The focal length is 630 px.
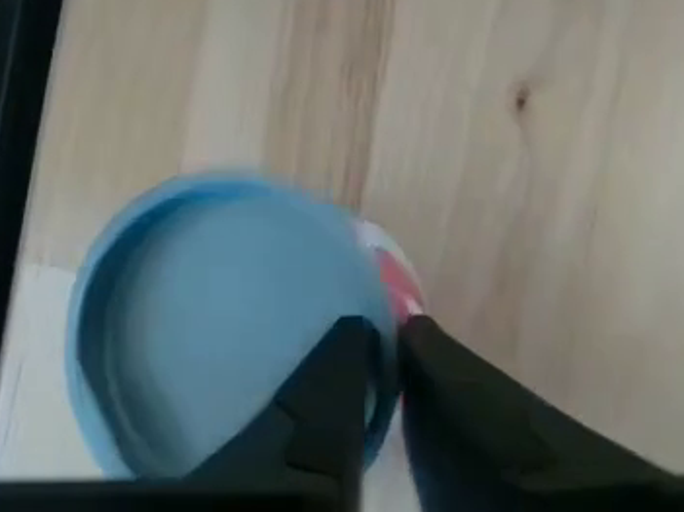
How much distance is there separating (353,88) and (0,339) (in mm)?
119

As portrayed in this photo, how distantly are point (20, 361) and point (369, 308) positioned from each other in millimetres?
111

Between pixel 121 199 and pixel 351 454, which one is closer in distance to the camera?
pixel 351 454

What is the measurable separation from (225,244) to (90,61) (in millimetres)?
82

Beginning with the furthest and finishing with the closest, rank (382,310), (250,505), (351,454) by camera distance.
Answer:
(382,310)
(351,454)
(250,505)

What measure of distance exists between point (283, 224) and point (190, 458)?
0.150 feet

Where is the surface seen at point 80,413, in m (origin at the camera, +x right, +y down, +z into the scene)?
(-0.049, 0.030, 0.119)

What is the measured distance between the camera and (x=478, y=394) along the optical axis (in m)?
0.075

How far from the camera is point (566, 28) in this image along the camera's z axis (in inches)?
4.81

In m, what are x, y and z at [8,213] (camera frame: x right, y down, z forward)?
(-0.092, -0.012, 0.173)

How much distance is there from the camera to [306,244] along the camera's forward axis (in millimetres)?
108

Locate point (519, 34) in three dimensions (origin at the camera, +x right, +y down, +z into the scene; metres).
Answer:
(0.035, -0.044, 0.125)

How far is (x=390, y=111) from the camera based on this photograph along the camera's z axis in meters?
0.133

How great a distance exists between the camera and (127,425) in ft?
0.391

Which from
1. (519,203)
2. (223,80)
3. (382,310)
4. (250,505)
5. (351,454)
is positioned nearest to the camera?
(250,505)

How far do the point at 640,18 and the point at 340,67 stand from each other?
0.060m

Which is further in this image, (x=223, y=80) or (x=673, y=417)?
(x=223, y=80)

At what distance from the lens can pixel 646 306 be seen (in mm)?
116

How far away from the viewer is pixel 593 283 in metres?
0.119

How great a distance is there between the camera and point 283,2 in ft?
0.470

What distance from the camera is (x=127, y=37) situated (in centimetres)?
15.8

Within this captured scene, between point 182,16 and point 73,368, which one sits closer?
point 73,368

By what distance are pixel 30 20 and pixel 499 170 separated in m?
0.134
